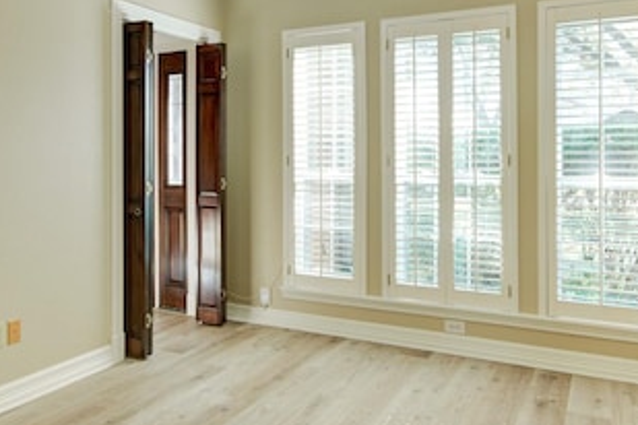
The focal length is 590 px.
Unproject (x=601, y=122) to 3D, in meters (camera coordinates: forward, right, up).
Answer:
(3.48, 1.63, 0.54)

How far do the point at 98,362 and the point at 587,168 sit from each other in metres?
3.13

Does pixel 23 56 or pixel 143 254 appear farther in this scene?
pixel 143 254

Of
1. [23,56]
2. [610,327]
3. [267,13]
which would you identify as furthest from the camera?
[267,13]

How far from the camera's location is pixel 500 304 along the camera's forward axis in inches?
152

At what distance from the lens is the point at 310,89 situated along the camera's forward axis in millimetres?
4309

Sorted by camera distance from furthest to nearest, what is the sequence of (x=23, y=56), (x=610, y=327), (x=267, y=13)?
(x=267, y=13)
(x=610, y=327)
(x=23, y=56)

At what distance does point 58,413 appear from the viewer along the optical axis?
302 centimetres

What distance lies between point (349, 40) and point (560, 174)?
1.67 meters

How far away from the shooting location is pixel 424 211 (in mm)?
4010

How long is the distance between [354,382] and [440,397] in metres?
0.49

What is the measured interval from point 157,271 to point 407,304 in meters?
2.20

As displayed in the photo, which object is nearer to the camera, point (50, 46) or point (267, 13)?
point (50, 46)

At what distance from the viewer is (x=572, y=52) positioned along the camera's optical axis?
351cm

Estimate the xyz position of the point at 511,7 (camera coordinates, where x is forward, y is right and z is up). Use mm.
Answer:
(3643, 1193, 1296)

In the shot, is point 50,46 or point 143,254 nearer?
point 50,46

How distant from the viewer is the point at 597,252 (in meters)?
3.57

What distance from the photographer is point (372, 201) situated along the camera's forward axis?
13.7ft

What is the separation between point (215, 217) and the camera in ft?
14.9

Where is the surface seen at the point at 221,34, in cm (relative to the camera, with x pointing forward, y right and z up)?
(461, -79, 145)

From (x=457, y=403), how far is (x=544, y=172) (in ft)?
4.73

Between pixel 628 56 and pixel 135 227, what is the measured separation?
3.11 metres

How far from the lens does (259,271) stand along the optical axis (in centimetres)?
464
